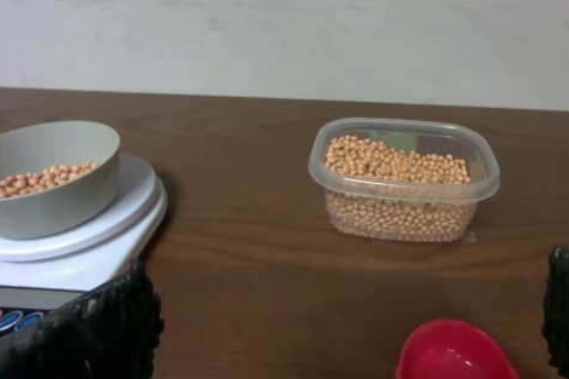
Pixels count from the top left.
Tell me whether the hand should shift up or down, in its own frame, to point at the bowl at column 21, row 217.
Shift down.
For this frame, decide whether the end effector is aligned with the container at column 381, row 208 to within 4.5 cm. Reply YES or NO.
NO
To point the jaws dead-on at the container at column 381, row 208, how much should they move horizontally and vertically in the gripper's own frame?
You'd move 3.2 cm right and 10.1 cm down.
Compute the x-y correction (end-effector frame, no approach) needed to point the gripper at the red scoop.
Go 6.7 cm right and 13.7 cm down.
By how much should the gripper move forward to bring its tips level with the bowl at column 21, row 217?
Looks like 15.4 cm.
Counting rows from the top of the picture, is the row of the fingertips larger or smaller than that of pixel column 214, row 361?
The row number is smaller for the fingertips.
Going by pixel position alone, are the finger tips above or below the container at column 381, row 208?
The finger tips appear below the container at column 381, row 208 in the picture.
